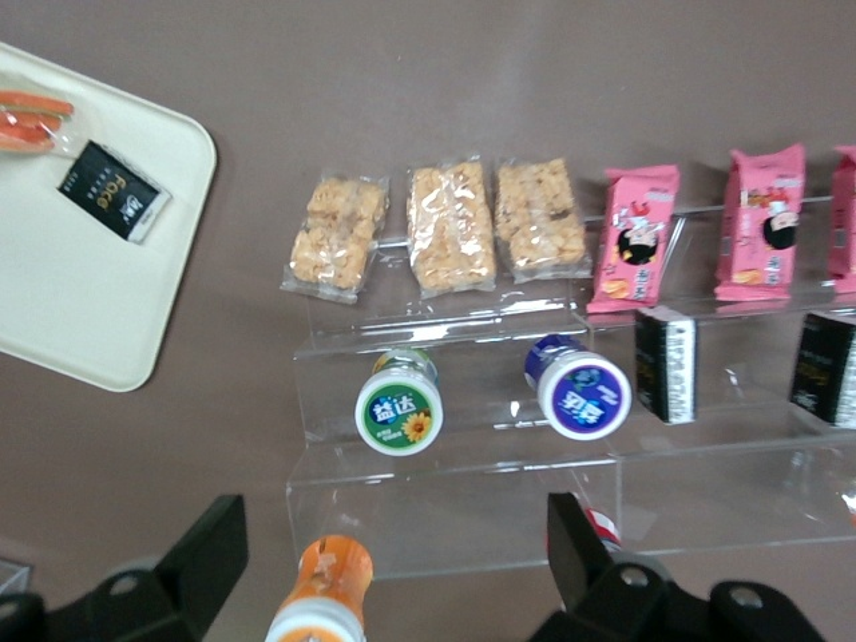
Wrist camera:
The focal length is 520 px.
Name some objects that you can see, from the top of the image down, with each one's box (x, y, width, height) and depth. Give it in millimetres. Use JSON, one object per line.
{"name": "white tray", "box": [0, 43, 217, 349], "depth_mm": 482}
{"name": "black packet", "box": [58, 140, 112, 103], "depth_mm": 437}
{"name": "pink snack bag", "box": [714, 144, 91, 157], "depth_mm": 401}
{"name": "packaged rice cracker", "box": [407, 156, 89, 142], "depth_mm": 435}
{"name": "packaged rice cracker", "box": [495, 158, 96, 126], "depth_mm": 425}
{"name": "pink snack bag", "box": [587, 166, 92, 147], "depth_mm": 406}
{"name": "packaged rice cracker", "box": [281, 175, 107, 129], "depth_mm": 427}
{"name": "clear acrylic display stand", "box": [288, 198, 568, 380], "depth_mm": 497}
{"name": "black packet", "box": [634, 306, 64, 118], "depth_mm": 346}
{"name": "black packet", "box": [789, 313, 67, 115], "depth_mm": 363}
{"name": "blue lidded bottle", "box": [524, 334, 107, 106], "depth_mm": 322}
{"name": "orange capped bottle", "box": [266, 535, 107, 107], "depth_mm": 290}

